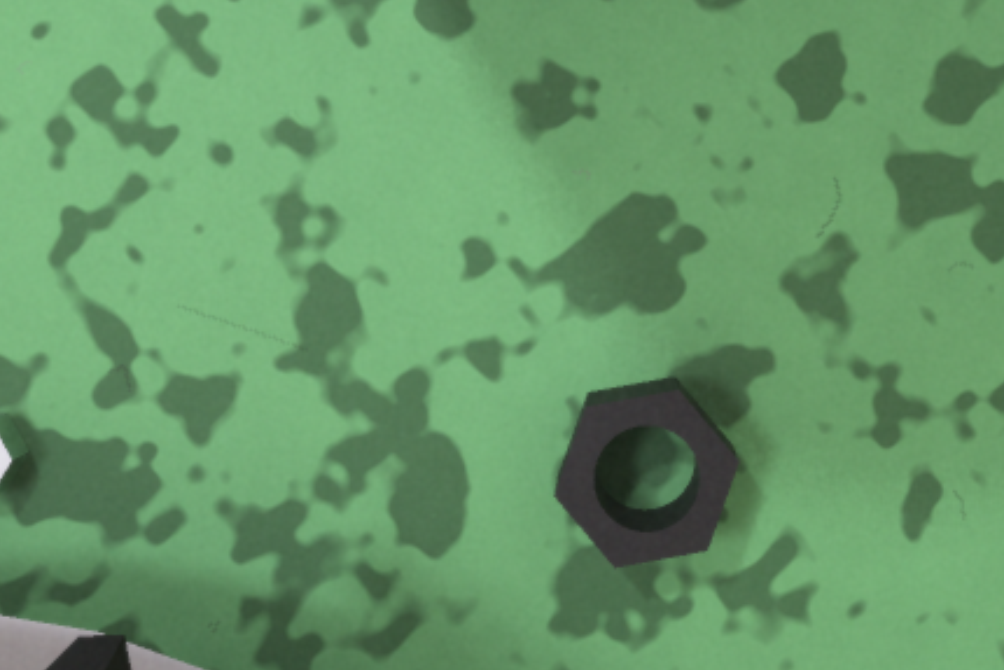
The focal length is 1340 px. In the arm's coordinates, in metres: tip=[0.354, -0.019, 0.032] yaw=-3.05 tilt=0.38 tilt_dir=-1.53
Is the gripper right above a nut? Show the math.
Nut: at (661, 524)
Spot straight below the gripper: (646, 555)
Gap right in the image ≈ 0.001 m
Gap up in the image ≈ 0.004 m
Image right, in the arm's axes = (cos(yaw), sin(yaw)) = (cos(-3.05), sin(-3.05)) = (-0.996, -0.091)
Image up, in the arm's axes = (-sin(yaw), cos(yaw)) = (0.091, -0.996)
Move = gap right · image right + gap up · image up = 0.001 · (-0.996, -0.091) + 0.004 · (0.091, -0.996) = (-0.001, -0.004) m
Target = tip + move = (0.354, -0.019) + (-0.001, -0.004) = (0.353, -0.023) m
Distance to move = √((-0.001)² + (-0.004)²) = 0.004 m
Lined up (within 0.02 m)? 0.004 < 0.02, so yes
